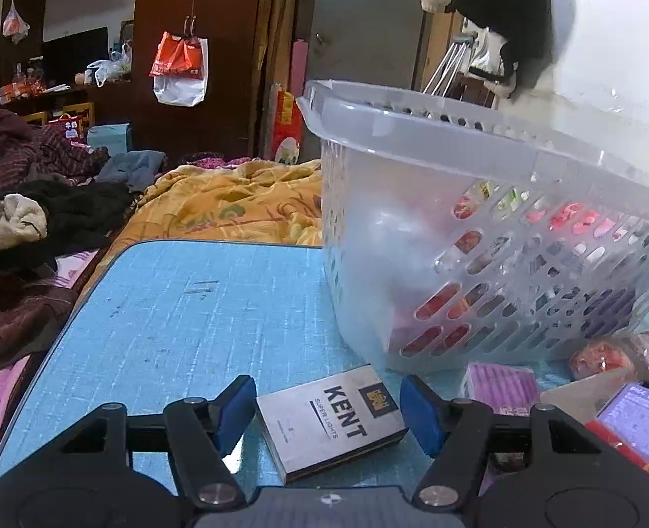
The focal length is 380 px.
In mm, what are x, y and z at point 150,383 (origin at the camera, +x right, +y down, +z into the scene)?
(-88, 58, 166)

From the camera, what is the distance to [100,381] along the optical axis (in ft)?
0.528

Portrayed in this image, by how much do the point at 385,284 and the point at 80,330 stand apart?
0.588 feet

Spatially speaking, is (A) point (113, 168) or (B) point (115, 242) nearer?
(B) point (115, 242)

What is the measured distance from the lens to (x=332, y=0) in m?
2.029

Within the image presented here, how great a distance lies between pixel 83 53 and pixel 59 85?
275 mm

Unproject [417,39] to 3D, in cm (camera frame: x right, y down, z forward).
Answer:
(64.1, -158.6, 222.6)

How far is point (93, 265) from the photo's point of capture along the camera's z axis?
76.5 cm

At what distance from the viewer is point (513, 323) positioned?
178mm

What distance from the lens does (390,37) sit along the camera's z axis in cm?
220.3

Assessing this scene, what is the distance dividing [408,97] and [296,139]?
225.6cm

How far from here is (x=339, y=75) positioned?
2324 millimetres

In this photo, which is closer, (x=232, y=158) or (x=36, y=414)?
(x=36, y=414)

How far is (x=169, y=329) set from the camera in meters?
0.201

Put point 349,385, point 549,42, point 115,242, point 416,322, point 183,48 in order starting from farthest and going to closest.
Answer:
point 183,48 > point 549,42 > point 115,242 > point 416,322 > point 349,385

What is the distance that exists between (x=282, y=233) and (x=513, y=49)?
3.304ft

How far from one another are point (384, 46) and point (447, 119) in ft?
7.915

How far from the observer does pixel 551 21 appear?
91.2 centimetres

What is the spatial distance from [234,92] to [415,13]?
1.357m

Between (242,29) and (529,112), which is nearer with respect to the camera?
(529,112)

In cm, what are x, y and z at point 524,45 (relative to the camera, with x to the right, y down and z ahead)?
(66.7, -75.7, 97.5)

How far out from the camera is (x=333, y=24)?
6.970 feet

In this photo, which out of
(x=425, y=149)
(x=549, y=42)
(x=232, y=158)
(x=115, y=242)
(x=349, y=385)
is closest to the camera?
(x=425, y=149)
